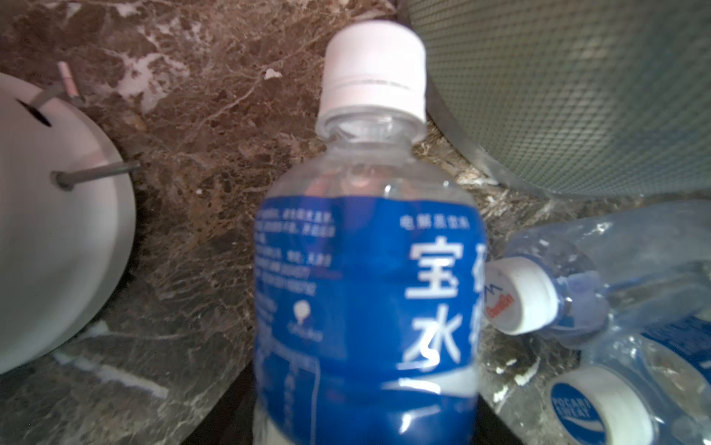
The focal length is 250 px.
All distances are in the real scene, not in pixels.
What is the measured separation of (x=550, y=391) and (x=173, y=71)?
0.250m

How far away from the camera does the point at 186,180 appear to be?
0.125m

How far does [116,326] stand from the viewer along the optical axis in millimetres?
114

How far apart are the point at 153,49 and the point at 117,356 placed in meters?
0.140

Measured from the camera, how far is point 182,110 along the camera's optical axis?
127 millimetres

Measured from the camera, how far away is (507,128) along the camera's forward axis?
120mm

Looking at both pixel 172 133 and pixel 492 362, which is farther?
pixel 492 362

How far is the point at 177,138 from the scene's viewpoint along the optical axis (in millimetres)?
125

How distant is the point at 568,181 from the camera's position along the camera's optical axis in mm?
130

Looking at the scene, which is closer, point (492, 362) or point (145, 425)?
point (145, 425)

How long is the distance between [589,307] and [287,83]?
17.6 centimetres

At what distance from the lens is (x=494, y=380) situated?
146 millimetres

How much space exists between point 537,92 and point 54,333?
20.8 cm

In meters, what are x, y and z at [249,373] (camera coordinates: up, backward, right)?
(-0.045, -0.076, -0.030)

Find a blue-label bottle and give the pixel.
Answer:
(366,288)

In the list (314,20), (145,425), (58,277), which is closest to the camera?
(58,277)

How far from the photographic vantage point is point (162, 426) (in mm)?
114

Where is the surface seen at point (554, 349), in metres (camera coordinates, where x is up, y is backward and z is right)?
(-0.079, -0.155, 0.129)
